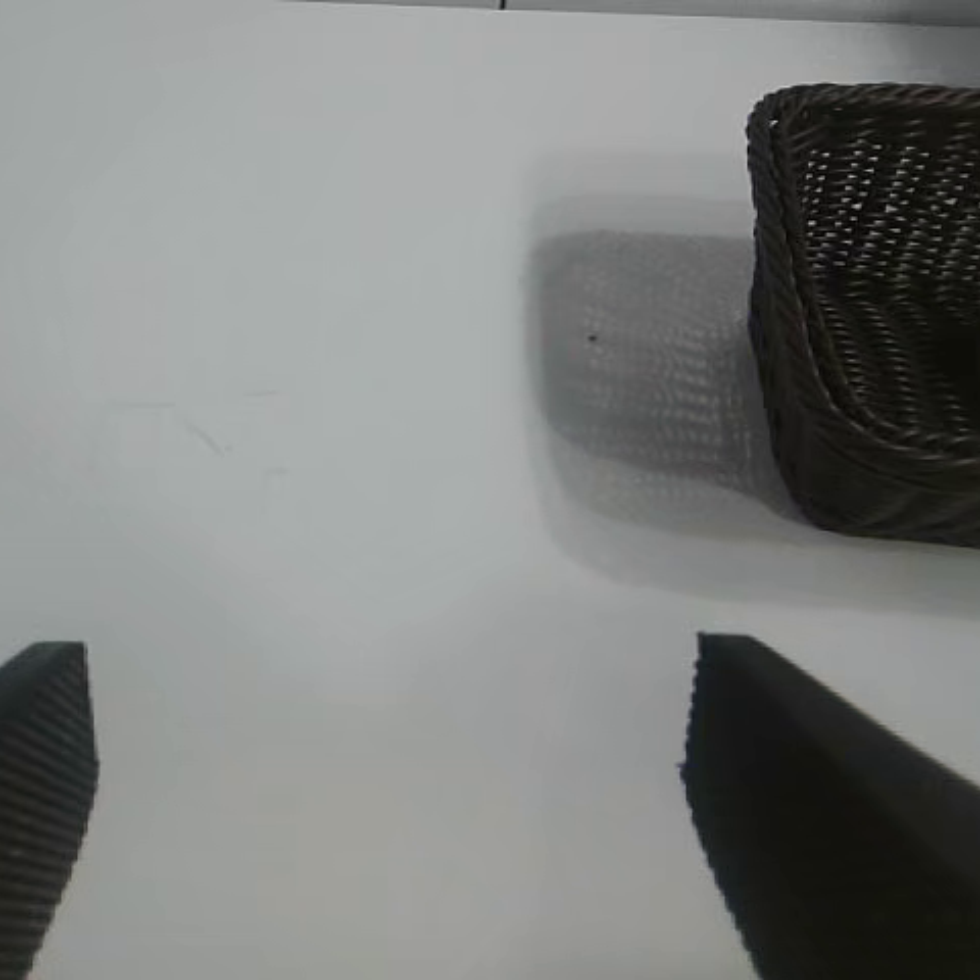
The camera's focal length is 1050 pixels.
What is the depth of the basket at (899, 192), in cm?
43.1
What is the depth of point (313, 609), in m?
0.390
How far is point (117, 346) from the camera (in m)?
0.468
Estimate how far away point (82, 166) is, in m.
0.544
